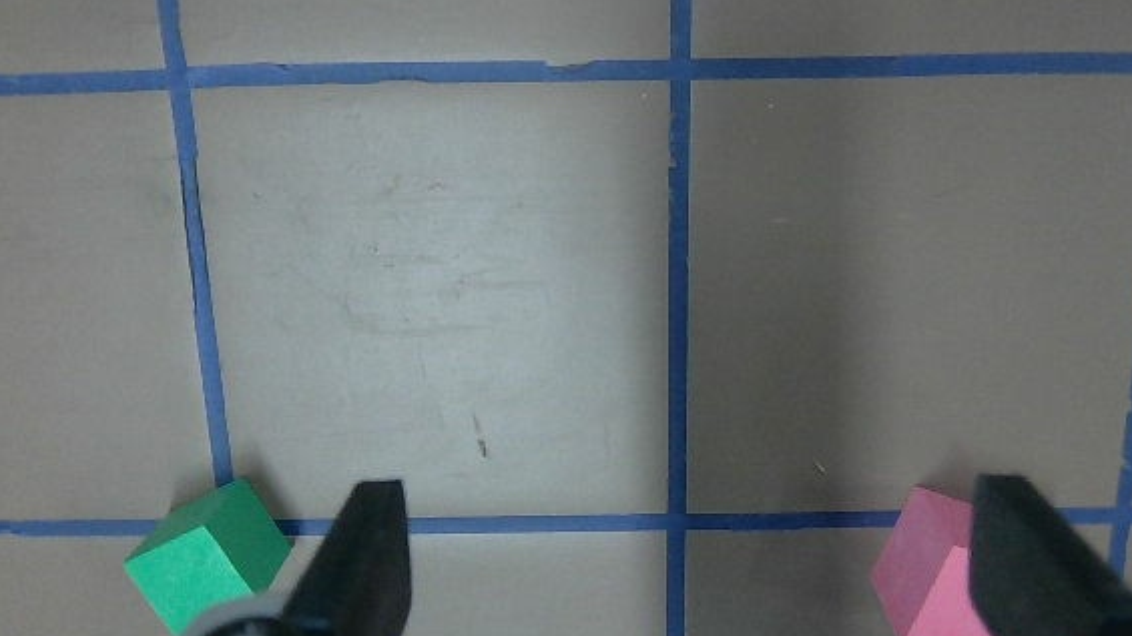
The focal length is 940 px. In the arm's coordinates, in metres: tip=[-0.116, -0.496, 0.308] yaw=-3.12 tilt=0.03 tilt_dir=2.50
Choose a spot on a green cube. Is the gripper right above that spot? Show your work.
Green cube: at (217, 548)
Going straight down, the gripper lands at: (645, 211)
Gap right in the image ~ -0.209 m
Gap up in the image ~ -0.154 m
Image right, in the arm's axes = (cos(yaw), sin(yaw)) = (cos(-3.12), sin(-3.12)) = (-1.000, -0.022)
Image up, in the arm's axes = (-sin(yaw), cos(yaw)) = (0.022, -1.000)
Move = gap right * image right + gap up * image up = -0.209 * (-1.000, -0.022) + (-0.154) * (0.022, -1.000) = (0.206, 0.159) m
New position = tip + move = (-0.116, -0.496) + (0.206, 0.159) = (0.090, -0.337) m
Distance to move = sqrt(0.206**2 + 0.159**2) = 0.260 m
Lined up (within 0.02 m)? 0.260 >= 0.02, so no
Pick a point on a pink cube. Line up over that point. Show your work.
Pink cube: at (922, 568)
Going straight down, the gripper lands at: (645, 211)
Gap right in the image ~ 0.131 m
Gap up in the image ~ -0.173 m
Image right, in the arm's axes = (cos(yaw), sin(yaw)) = (cos(-3.12), sin(-3.12)) = (-1.000, -0.022)
Image up, in the arm's axes = (-sin(yaw), cos(yaw)) = (0.022, -1.000)
Move = gap right * image right + gap up * image up = 0.131 * (-1.000, -0.022) + (-0.173) * (0.022, -1.000) = (-0.135, 0.170) m
New position = tip + move = (-0.116, -0.496) + (-0.135, 0.170) = (-0.251, -0.326) m
Distance to move = sqrt((-0.135)**2 + 0.170**2) = 0.217 m
Already lined up (within 0.02 m)? 0.217 >= 0.02, so no
